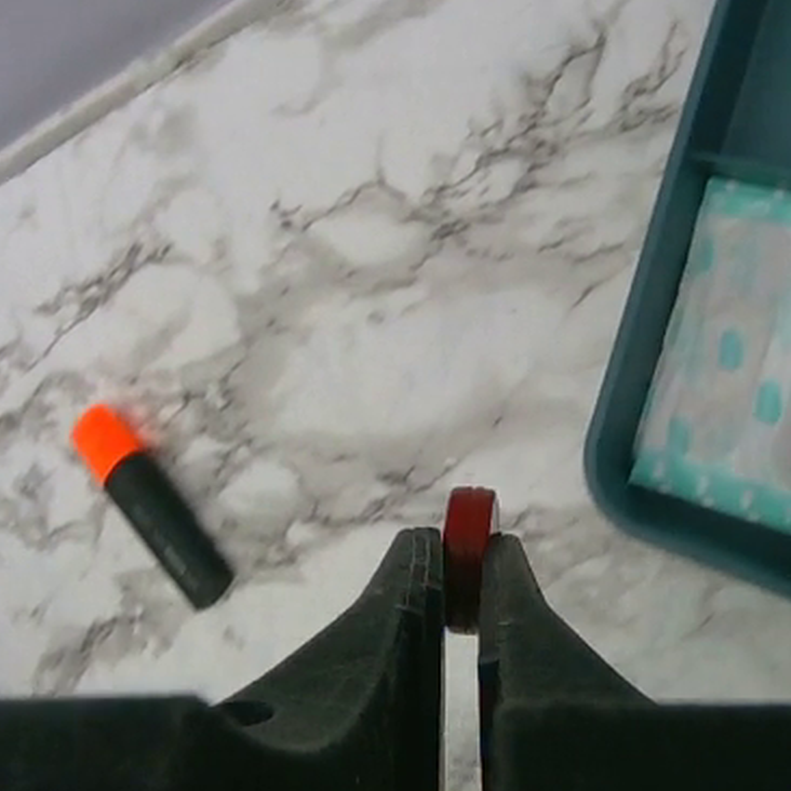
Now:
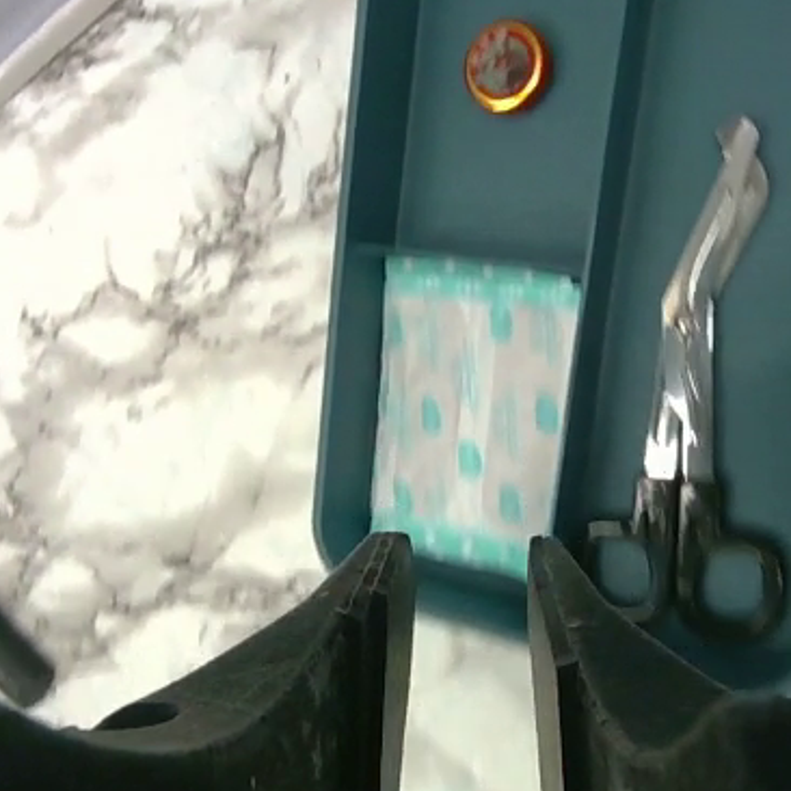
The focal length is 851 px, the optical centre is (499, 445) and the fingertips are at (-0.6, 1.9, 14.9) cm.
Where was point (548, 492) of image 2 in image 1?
out of view
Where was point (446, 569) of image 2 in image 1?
[713, 519]
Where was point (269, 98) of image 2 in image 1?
[594, 3]
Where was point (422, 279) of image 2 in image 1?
[748, 203]
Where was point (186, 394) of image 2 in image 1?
[440, 303]
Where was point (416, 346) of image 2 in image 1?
[726, 275]
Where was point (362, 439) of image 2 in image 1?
[642, 370]
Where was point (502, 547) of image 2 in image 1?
[789, 502]
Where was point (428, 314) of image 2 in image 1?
[749, 240]
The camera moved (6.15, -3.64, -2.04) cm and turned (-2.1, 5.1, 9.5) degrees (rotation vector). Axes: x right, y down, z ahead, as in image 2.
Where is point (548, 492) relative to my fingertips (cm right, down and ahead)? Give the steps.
Match in image 1: out of view, so can't triangulate
Depth by eye: about 26.4 cm
Right of the camera = (x - centre x) * depth / focal length = (548 - 499) * 26.4 / 851 = 1.5 cm
Down from the camera = (y - centre y) * depth / focal length = (492 - 445) * 26.4 / 851 = 1.5 cm
Offset = (right, down, depth) - fingertips = (1.5, 1.5, 26.4) - (-0.6, 1.9, 14.9) = (2.1, -0.4, 11.5) cm
Would closing now pinch that exact spot? no
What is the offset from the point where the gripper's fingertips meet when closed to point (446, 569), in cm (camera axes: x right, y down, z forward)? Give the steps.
Match in image 1: (713, 519)
Lens distortion: small
Corrected for the turn = (713, 519) rotated by (2.1, -5.1, -9.5) degrees = (641, 457)
Parallax in x = 641 - 446 = 195 px
Pixels from centre = 641 - 499 = 142 px
Depth = (focal length * move right - pixels from centre * move ahead) / parallax = (851 * 6.15 - 142 * (-2.04)) / 195 = (5233.65 - (-289.68)) / 195 = 5523.33 / 195 = 28.3 cm
Right of the camera = (x - centre x) * depth / focal length = (446 - 499) * 28.3 / 851 = -1.8 cm
Down from the camera = (y - centre y) * depth / focal length = (569 - 445) * 28.3 / 851 = 4.1 cm
Offset = (right, down, depth) - fingertips = (-1.8, 4.1, 28.3) - (-0.6, 1.9, 14.9) = (-1.2, 2.2, 13.4) cm
Would closing now pinch that exact spot? no
